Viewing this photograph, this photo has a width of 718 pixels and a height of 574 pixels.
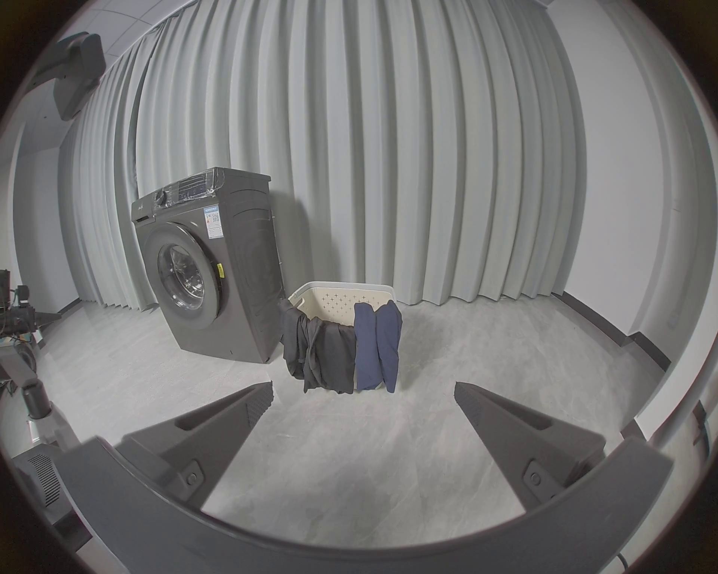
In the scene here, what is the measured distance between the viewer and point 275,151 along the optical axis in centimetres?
89.2

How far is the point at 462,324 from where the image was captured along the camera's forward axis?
3.527ft

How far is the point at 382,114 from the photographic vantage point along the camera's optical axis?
2.630 feet

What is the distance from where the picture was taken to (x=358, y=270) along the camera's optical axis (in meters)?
1.189

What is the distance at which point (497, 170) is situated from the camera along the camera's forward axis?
3.086ft

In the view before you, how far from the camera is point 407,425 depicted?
22.33 inches

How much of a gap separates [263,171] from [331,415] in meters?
1.254

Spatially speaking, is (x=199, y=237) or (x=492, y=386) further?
(x=492, y=386)

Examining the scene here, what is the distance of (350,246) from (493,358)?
0.962 metres

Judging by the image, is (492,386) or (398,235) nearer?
(492,386)

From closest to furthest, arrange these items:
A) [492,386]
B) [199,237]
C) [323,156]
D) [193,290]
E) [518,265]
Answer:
[199,237], [492,386], [193,290], [323,156], [518,265]

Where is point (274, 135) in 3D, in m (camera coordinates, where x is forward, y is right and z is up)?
(0.852, -0.467, 0.839)

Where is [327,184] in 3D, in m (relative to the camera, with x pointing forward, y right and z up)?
(1.039, -0.185, 0.595)

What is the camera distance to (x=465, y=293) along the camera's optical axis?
4.144 ft

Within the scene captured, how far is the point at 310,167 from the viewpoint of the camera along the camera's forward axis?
928 mm

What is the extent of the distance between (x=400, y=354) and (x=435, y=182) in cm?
96.7

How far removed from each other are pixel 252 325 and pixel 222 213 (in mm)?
450

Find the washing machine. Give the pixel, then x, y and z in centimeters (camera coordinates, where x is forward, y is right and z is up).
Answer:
[206, 261], at (56.6, -53.1, 9.0)
